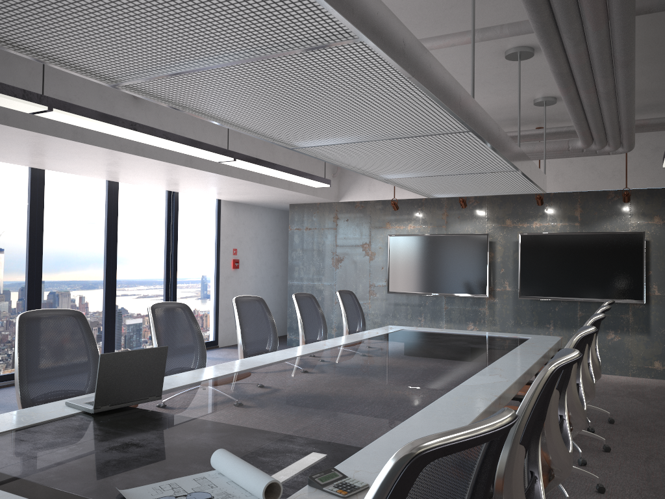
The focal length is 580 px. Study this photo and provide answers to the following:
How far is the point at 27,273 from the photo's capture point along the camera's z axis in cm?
691

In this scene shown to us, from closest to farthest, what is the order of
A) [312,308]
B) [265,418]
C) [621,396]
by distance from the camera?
[265,418]
[312,308]
[621,396]

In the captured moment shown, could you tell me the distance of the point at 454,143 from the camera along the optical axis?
160 inches

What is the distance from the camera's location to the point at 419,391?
3.23m

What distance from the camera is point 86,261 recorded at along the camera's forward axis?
7.67 meters

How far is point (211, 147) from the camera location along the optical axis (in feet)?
17.4

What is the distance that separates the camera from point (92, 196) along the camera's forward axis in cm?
775

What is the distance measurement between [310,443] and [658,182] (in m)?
7.20

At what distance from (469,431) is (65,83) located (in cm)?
523

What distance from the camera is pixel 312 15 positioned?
200 centimetres

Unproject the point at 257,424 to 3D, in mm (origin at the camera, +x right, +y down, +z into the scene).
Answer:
(-327, 764, 2514)

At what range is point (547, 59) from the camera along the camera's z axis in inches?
148

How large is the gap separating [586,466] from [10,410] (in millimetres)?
5171

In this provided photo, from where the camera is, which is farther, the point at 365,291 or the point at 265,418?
the point at 365,291

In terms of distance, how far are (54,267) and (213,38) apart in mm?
5959

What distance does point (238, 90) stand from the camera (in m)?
2.89

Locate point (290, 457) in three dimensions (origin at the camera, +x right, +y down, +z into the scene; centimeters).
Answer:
(-15, 75, 209)

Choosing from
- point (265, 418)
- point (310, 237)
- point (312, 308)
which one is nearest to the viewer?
point (265, 418)

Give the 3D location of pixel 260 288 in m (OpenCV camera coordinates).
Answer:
(-1.38, 0.74, 11.08)

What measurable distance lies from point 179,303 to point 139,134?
139 centimetres

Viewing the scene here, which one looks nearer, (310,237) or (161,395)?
(161,395)

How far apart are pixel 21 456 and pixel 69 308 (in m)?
5.84

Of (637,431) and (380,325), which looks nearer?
(637,431)
